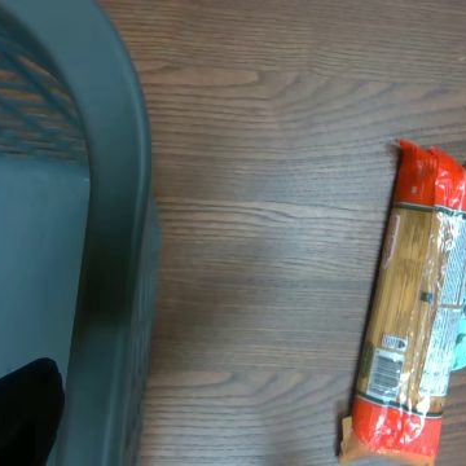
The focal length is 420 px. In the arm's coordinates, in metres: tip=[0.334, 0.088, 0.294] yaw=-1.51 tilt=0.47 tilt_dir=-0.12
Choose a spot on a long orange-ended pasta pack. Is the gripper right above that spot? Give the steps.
Long orange-ended pasta pack: at (392, 427)
Going straight down, the gripper lands at: (246, 271)
Offset right in the picture ≈ 0.133 m
Offset up in the picture ≈ -0.138 m
Picture right, in the arm's axes = (cos(yaw), sin(yaw)) = (cos(-1.51), sin(-1.51)) = (0.061, -0.998)
Picture up, in the arm's axes = (-sin(yaw), cos(yaw)) = (0.998, 0.061)
Move = offset right * picture right + offset up * picture up = 0.133 * (0.061, -0.998) + (-0.138) * (0.998, 0.061) = (-0.130, -0.141) m
Target = tip + move = (0.334, 0.088) + (-0.130, -0.141) = (0.204, -0.053) m
Distance to move = sqrt((-0.130)^2 + (-0.141)^2) = 0.192 m
Lined up (within 0.02 m)? 0.192 >= 0.02, so no
